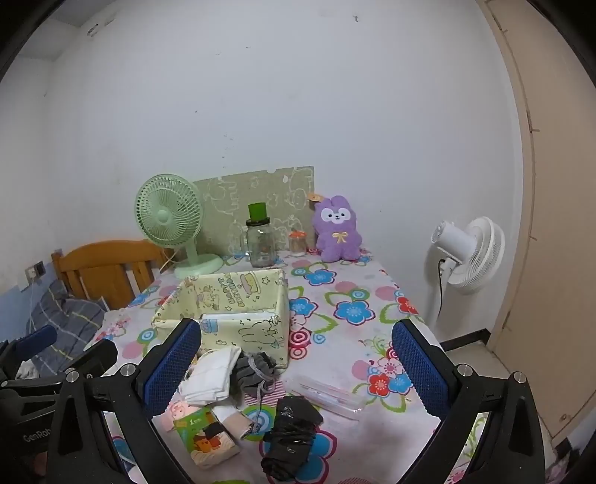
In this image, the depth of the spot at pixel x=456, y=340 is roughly 102.8 cm.
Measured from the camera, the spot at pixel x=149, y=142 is 65.3 cm away.
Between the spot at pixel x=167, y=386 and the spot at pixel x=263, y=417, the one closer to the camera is the spot at pixel x=167, y=386.
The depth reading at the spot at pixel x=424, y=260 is 83.4 cm.
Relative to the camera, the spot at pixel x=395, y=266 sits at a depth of 84.1 cm.
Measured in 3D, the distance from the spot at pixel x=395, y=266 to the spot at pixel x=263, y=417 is 76.2 cm.
